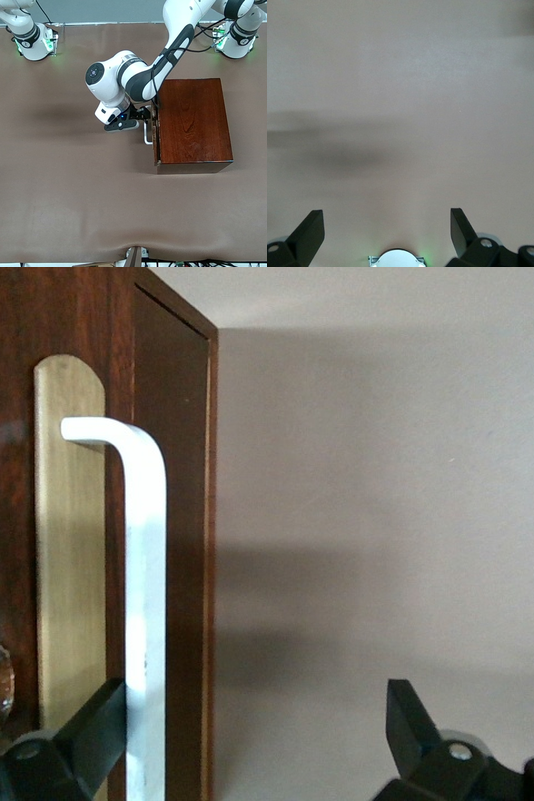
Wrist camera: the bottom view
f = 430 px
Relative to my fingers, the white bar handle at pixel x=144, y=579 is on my left.
